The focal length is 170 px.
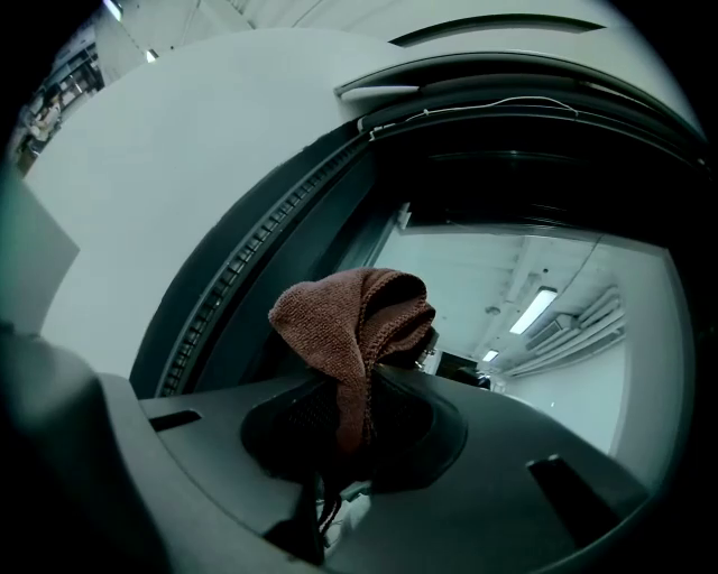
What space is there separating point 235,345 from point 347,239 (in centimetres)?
22.1

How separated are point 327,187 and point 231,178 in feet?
0.420

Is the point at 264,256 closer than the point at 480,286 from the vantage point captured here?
Yes

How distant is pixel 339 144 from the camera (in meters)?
0.258

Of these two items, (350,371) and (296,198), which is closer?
(350,371)

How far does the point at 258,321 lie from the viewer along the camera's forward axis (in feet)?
0.596

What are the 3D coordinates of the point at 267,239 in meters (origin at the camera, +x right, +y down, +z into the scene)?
(-0.105, -0.053, 0.176)

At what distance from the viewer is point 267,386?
0.062 m

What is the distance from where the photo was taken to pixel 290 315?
79 mm

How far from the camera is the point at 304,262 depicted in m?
0.221

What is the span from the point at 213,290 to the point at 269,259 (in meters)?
0.070

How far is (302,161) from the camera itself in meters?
0.218

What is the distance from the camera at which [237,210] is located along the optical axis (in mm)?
170

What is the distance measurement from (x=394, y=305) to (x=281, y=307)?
0.218 feet

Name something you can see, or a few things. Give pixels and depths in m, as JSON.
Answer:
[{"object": "brown knitted cloth", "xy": [353, 320], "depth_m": 0.087}]

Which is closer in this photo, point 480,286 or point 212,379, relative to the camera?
point 212,379

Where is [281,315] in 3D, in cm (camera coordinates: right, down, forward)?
(-3.9, 1.5, 7.9)

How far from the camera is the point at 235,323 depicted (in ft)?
0.524
